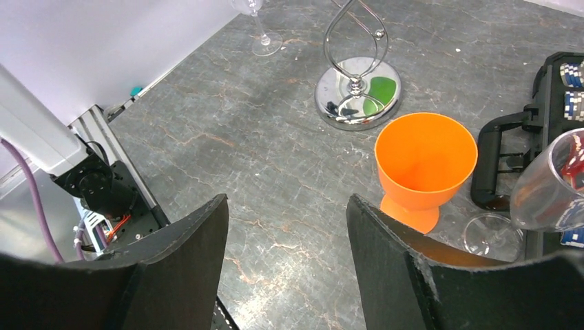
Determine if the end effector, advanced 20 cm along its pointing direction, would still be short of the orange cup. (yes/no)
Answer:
no
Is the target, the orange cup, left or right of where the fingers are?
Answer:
right
